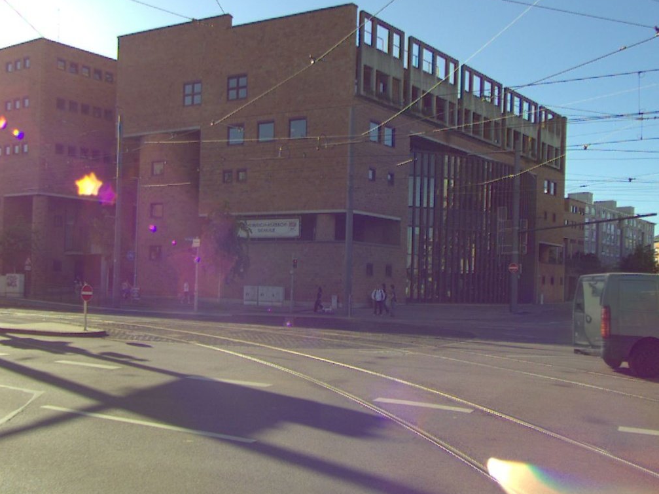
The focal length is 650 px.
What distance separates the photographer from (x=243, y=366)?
11.1 metres

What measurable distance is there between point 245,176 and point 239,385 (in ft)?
131

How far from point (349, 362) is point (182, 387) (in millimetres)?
4298

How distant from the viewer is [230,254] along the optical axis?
40.9m

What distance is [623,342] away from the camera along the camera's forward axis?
1213cm

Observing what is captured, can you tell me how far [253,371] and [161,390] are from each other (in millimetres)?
2287

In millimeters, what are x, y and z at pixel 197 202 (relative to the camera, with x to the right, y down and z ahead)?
(-10731, -3518, 52045)

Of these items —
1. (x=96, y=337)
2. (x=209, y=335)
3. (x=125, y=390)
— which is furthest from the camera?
(x=209, y=335)

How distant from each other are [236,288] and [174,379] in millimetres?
38647

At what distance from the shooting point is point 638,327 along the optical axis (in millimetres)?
12163

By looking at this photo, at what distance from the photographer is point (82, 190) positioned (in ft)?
184

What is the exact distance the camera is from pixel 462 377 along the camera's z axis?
1073 centimetres

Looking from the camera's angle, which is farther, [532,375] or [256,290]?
[256,290]

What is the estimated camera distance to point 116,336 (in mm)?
15747

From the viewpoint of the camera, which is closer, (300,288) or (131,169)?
(300,288)

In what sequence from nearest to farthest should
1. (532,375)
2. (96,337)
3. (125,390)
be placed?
(125,390) < (532,375) < (96,337)

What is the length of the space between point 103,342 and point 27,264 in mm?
39665

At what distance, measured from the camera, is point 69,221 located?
2316 inches

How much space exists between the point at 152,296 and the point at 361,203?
59.6ft

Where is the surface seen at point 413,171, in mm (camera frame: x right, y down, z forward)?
(6330, -5601, 52174)

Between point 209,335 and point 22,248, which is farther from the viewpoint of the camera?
point 22,248

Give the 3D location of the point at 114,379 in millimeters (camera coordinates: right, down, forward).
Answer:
(-3213, 1904, 9330)

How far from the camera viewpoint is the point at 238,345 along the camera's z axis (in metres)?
14.8
